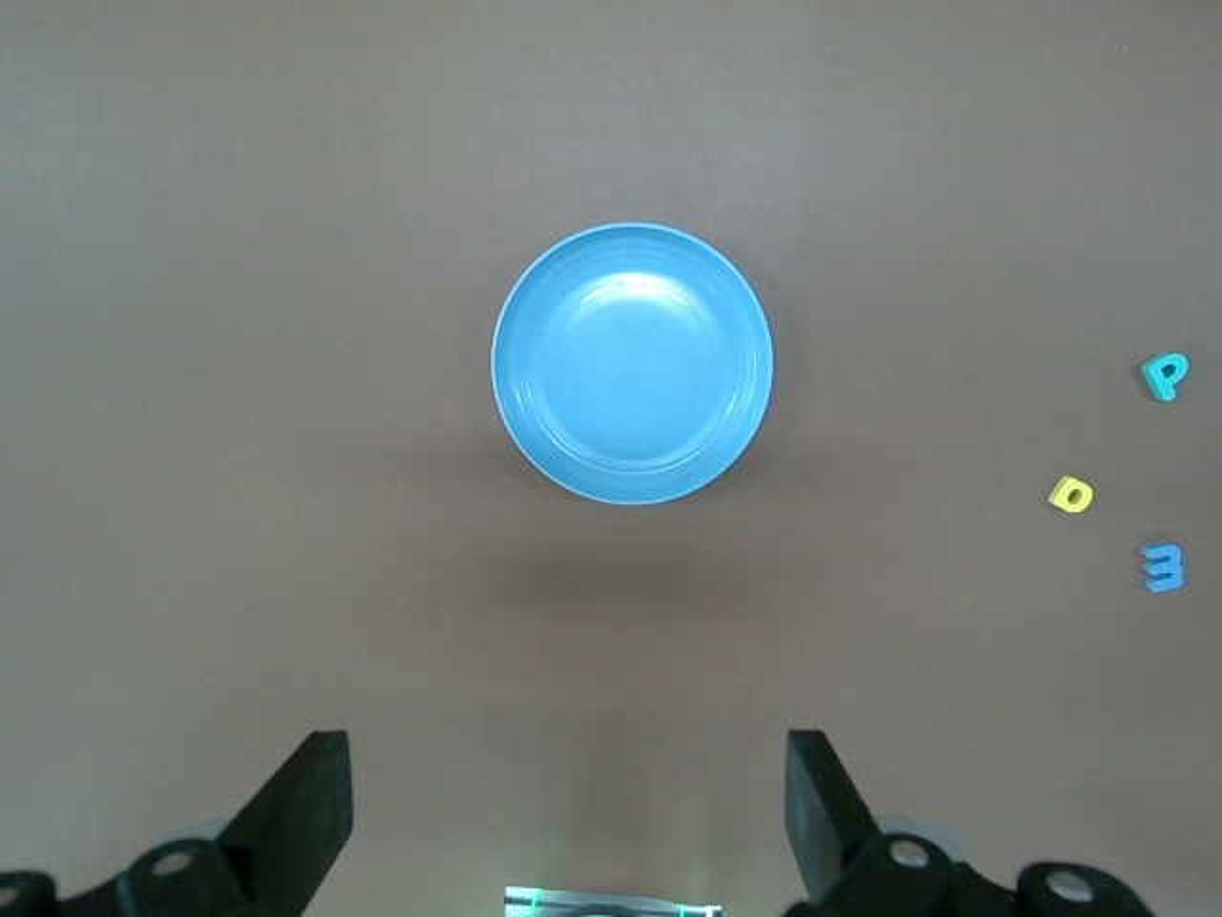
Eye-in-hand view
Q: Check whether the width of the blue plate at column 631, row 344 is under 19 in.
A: Yes.
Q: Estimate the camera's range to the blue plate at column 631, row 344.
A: 21.0 in.
